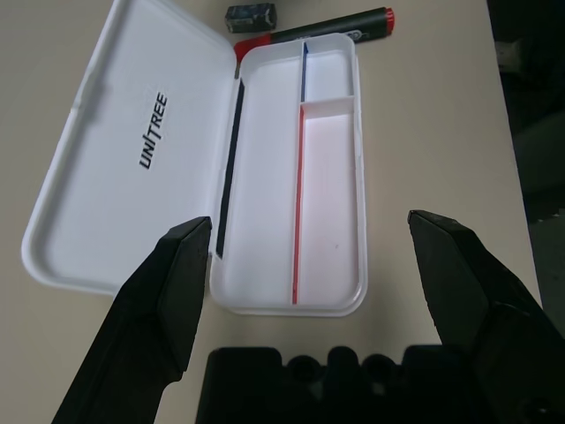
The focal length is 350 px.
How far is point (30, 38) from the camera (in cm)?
36.0
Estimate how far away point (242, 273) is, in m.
0.207
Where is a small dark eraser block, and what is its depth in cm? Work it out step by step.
Position in the image: (252, 13)
Endpoints: (225, 21), (276, 16)
Apparent size = √((276 - 225)² + (21 - 16)²) = 51 px
True size ≈ 4.4 cm
Depth = focal length · true size / apparent size = 350 · 4.4 / 51 = 30.2 cm
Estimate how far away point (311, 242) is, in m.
0.207
